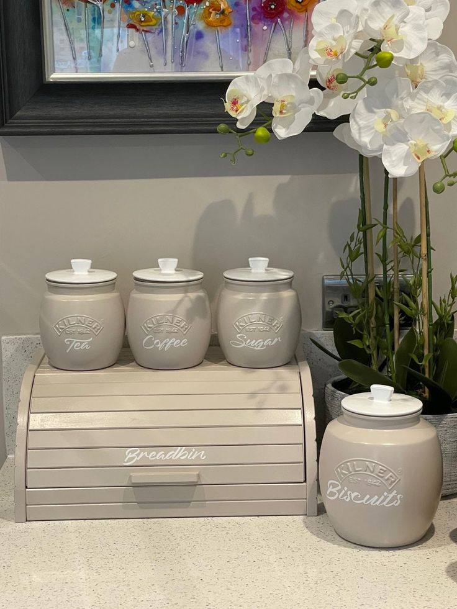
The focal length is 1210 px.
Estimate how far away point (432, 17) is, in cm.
149.6
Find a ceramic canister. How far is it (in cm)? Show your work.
Location: (381, 469)
Edges: (379, 385), (382, 546)
Apparent span = √((382 − 379)² + (546 − 385)²) = 161 px
Real span ≈ 19.5 cm
Depth = focal length × real span ÷ apparent span = 1210 × 19.5 ÷ 161 = 146.6 cm
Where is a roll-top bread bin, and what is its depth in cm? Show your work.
Location: (166, 441)
Edges: (17, 444), (315, 439)
Apparent span = √((315 − 17)² + (444 − 439)²) = 298 px
Real span ≈ 38.5 cm
Depth = focal length × real span ÷ apparent span = 1210 × 38.5 ÷ 298 = 156.3 cm
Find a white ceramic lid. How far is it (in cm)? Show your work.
Location: (382, 403)
Edges: (341, 401), (421, 404)
Apparent span = √((421 − 341)² + (404 − 401)²) = 80 px
Real span ≈ 9.8 cm
Depth = focal length × real span ÷ apparent span = 1210 × 9.8 ÷ 80 = 148.2 cm
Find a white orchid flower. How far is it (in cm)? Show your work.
Location: (379, 113)
Edges: (358, 143), (403, 78)
Apparent span = √((403 − 358)² + (143 − 78)²) = 79 px
Real span ≈ 9.7 cm
Depth = focal length × real span ÷ apparent span = 1210 × 9.7 ÷ 79 = 148.6 cm
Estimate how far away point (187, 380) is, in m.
1.62
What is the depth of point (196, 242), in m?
1.77
